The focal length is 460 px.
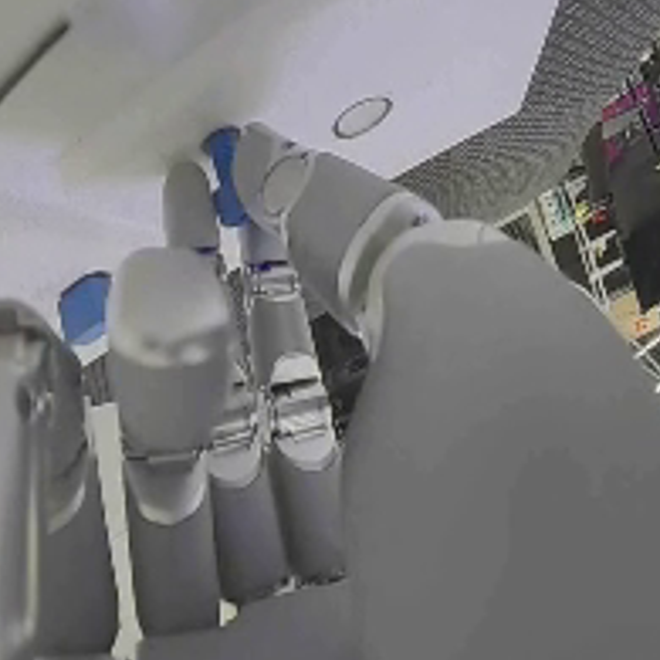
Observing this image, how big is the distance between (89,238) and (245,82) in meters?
0.076

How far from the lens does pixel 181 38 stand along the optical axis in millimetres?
88

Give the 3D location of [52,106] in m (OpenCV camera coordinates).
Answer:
(-0.062, -0.039, 0.088)

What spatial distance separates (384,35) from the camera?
119 millimetres

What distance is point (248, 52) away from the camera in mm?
102

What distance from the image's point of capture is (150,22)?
0.261 ft

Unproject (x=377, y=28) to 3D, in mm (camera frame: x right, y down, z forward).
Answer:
(12, -66, 114)

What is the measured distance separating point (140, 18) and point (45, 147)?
41mm

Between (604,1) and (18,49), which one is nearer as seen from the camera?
(18,49)

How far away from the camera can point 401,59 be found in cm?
13.4

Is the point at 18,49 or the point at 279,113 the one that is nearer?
the point at 18,49

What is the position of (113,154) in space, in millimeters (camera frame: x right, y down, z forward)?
(-59, -37, 114)

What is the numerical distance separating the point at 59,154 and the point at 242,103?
50 millimetres

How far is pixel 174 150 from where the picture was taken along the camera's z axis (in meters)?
0.126

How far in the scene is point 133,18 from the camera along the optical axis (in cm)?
7.6

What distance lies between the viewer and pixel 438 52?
0.457ft

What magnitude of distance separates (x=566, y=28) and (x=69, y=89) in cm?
19.0

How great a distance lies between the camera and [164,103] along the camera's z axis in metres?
0.105

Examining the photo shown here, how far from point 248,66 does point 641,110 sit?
2.436 meters
